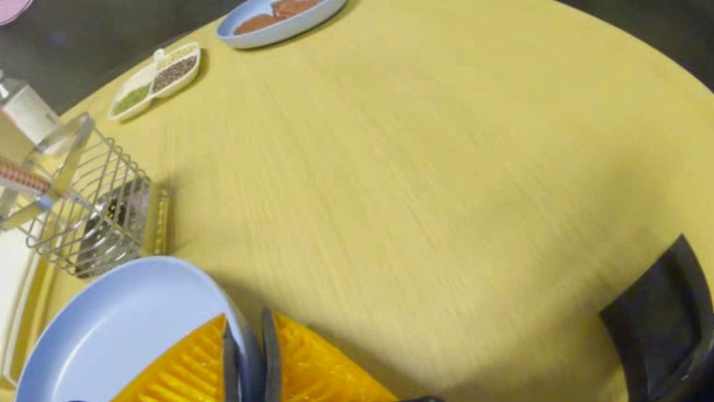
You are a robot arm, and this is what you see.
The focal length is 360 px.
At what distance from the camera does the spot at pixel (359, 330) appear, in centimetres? 19.1 centimetres
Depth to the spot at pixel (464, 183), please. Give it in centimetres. 22.4 centimetres
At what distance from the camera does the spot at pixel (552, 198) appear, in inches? 7.9 inches
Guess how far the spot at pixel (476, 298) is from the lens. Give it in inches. 7.3 inches
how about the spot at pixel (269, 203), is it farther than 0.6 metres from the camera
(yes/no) No
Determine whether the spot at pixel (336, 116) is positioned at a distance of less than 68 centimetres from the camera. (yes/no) Yes
